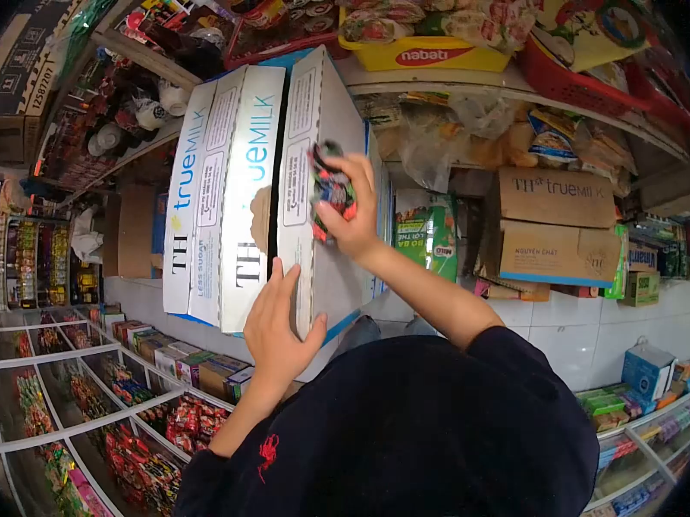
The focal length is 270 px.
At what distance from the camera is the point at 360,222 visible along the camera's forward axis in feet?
0.884

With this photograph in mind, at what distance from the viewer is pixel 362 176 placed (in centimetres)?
25.7

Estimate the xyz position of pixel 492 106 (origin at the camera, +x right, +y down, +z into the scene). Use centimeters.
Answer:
(41.5, -42.4, 56.5)

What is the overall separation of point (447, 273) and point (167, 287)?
3.056 ft

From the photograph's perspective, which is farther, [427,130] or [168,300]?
[427,130]

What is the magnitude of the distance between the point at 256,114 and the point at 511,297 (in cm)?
95.2

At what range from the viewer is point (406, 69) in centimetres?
36.2

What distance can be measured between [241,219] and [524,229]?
0.674 metres

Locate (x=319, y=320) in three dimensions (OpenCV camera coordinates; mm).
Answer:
(-27, 66, 278)

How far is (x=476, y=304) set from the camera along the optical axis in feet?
0.990

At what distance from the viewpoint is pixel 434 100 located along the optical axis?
25.66 inches

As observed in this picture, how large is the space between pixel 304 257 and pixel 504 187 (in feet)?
2.038

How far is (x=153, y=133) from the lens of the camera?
1.928 ft

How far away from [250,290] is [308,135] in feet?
0.662

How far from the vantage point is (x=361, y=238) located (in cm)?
27.3

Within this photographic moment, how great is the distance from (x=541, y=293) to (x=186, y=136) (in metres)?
1.086

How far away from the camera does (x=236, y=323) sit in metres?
0.311

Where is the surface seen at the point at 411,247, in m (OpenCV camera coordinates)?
(0.262, -0.045, 1.027)

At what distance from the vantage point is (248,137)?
1.031 ft
